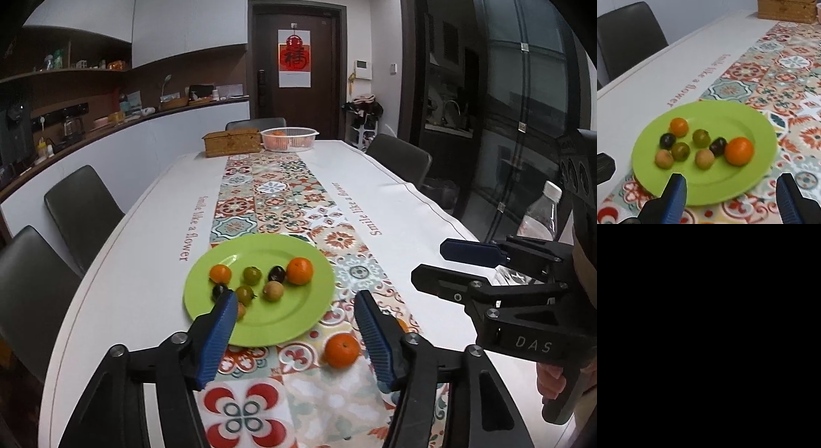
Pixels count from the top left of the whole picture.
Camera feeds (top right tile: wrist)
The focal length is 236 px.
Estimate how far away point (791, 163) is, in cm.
32.6
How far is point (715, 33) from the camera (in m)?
0.855
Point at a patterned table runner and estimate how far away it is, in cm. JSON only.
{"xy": [820, 97], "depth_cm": 45.3}
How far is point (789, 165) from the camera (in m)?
0.324
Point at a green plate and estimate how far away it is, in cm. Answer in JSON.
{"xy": [728, 185], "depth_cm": 28.8}
